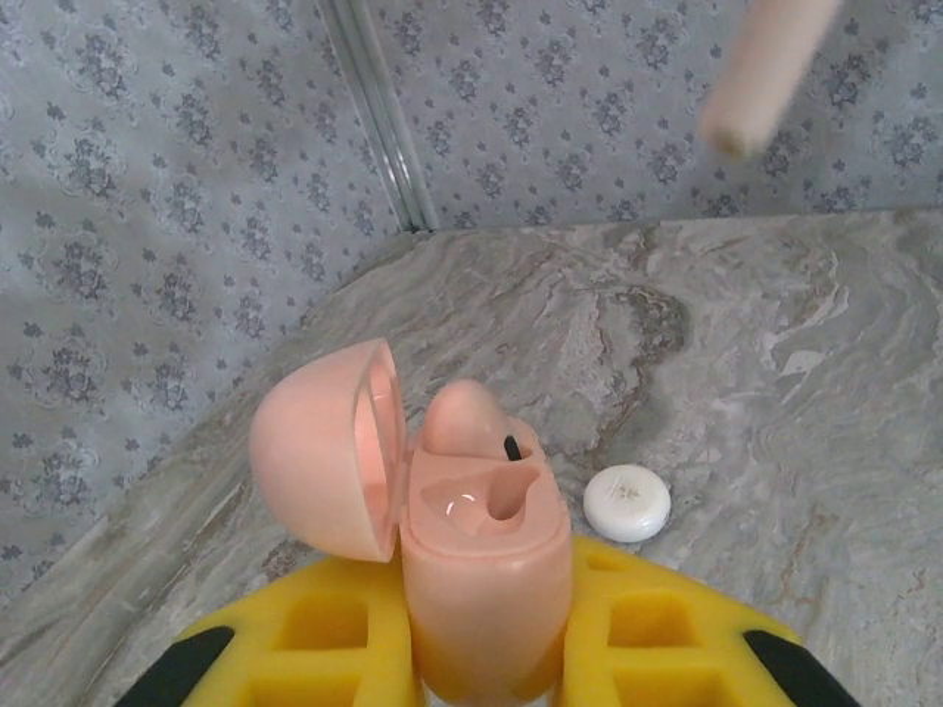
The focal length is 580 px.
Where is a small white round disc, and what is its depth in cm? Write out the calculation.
Location: (626, 503)
Opposite edges: (584, 503), (671, 503)
Span in the image = 671 − 584 = 87 px
True span ≈ 4.9 cm
Depth = focal length × true span ÷ span in the image = 580 × 4.9 ÷ 87 = 32.7 cm
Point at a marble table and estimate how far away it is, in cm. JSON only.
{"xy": [825, 383], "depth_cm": 38.5}
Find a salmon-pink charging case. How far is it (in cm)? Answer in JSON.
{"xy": [485, 553], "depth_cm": 5.9}
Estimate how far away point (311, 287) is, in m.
0.71
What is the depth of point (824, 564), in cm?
29.1
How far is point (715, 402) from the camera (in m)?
0.40
